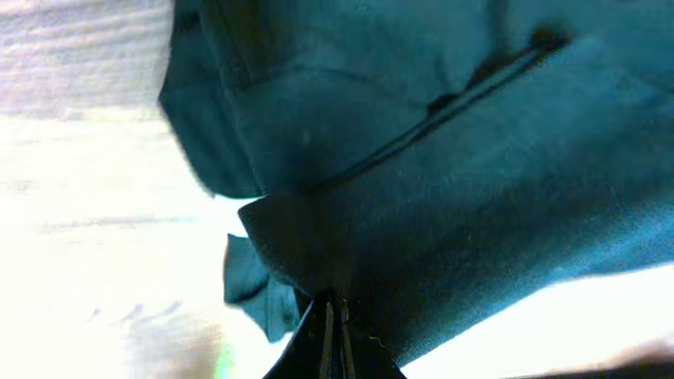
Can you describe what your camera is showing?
A crumpled, dark blue-green piece of cloth lies on a pale, brightly lit surface, with the dark tip of my gripper at the bottom edge of the view.

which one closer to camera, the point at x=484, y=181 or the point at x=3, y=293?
point at x=484, y=181

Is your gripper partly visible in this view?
Yes, at the bottom edge.

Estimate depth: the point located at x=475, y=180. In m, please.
0.211

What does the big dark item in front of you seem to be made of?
It seems to be made of soft fabric.

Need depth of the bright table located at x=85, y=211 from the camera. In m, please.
0.214

